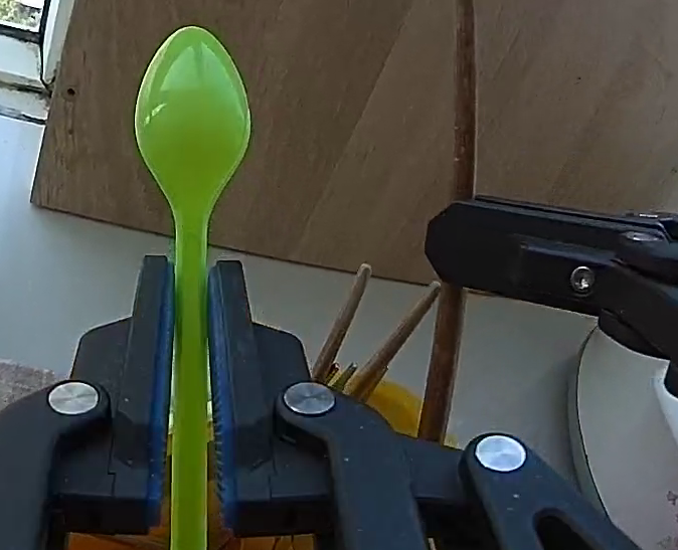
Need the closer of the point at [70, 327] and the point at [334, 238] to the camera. the point at [70, 327]
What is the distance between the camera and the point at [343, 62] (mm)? 332 mm
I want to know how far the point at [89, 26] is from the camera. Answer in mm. 281 mm
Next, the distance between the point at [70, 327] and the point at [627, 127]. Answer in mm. 399 mm
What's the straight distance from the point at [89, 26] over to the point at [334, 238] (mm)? 213 mm
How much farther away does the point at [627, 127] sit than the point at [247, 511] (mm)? 348 mm
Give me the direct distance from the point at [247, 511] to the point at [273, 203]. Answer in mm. 323 mm
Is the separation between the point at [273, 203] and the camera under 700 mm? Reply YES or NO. YES
